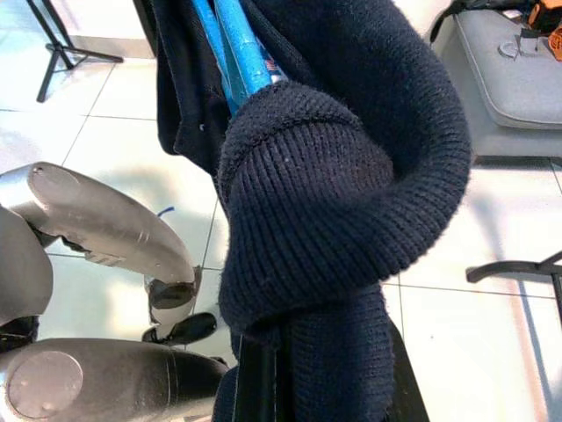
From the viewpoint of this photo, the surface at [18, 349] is 11.9 inches away.
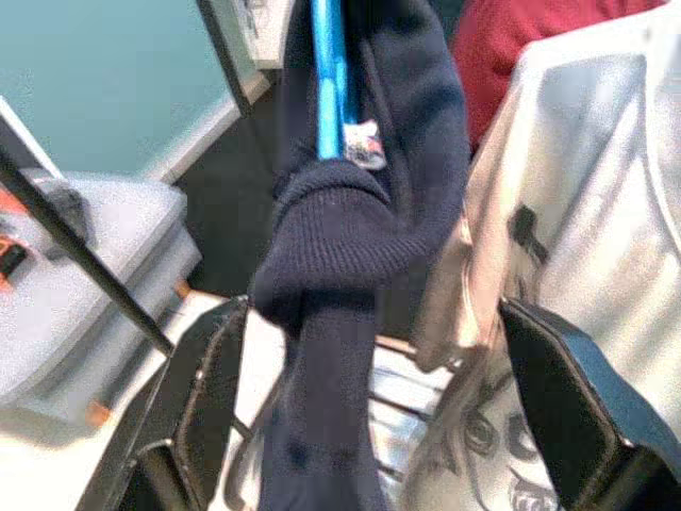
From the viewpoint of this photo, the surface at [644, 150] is 8.5 inches away.
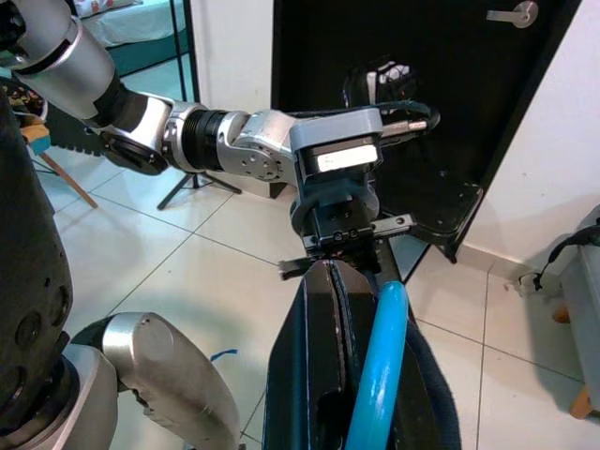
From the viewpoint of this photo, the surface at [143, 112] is 14.4 inches away.
